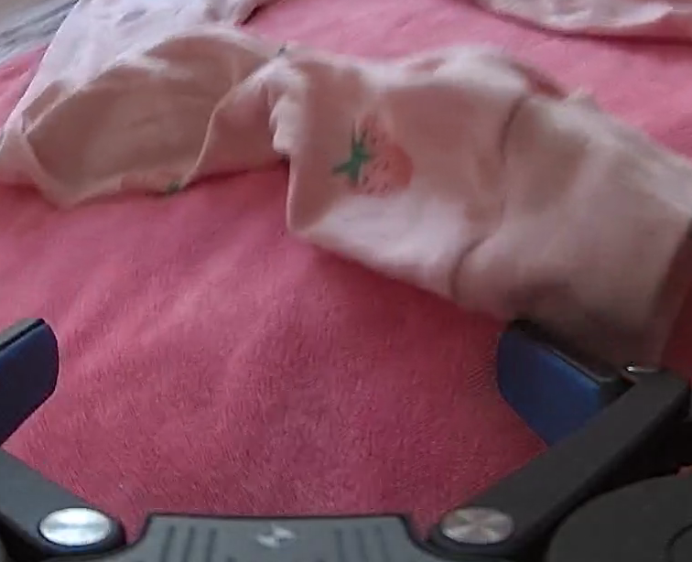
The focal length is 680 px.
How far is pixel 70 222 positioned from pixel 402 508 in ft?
0.631

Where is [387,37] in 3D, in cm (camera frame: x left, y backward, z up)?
(-2.3, -34.0, 12.6)

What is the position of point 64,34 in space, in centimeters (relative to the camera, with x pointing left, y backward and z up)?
(22.2, -48.0, 19.0)

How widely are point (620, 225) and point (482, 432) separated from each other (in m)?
0.055

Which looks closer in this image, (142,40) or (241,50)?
(241,50)

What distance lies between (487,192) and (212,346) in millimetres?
86

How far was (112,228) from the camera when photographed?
25.6 cm

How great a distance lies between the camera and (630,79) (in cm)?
23.7

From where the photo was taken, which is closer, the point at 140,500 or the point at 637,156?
the point at 637,156

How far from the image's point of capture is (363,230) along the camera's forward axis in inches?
7.01

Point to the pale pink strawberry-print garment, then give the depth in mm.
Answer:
(459,192), 154 mm

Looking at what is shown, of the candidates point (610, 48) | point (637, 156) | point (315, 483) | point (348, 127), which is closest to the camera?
point (637, 156)

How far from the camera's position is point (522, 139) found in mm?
142

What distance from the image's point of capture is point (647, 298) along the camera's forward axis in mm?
130

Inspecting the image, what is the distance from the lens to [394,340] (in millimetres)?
175

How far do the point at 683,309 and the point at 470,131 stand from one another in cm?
7.0

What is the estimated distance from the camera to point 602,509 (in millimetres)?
66

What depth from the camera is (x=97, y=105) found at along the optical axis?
0.290m
